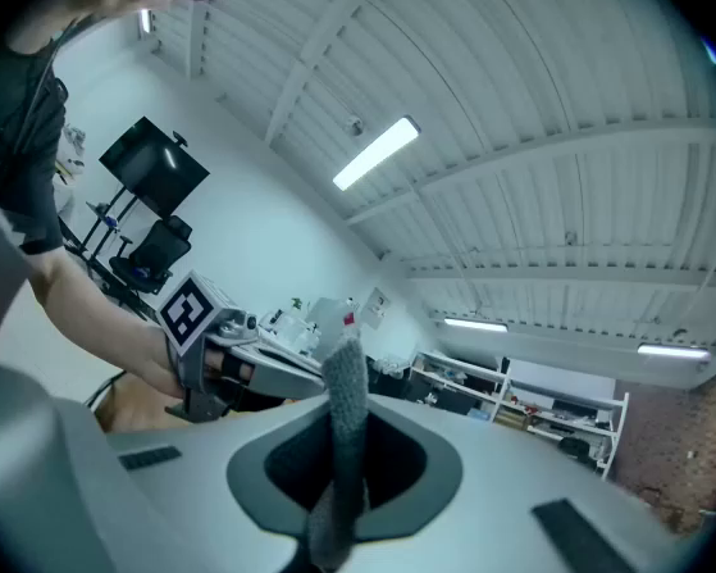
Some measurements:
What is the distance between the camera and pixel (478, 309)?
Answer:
Close to 329.5 centimetres.
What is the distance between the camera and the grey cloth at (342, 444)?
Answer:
Close to 7.7 centimetres.
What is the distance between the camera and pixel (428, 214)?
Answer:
Close to 226.5 centimetres.
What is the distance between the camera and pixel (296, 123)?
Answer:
Close to 193.2 centimetres.
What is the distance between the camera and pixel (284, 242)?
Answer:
Close to 250.0 centimetres.
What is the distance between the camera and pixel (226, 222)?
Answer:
Close to 207.3 centimetres.
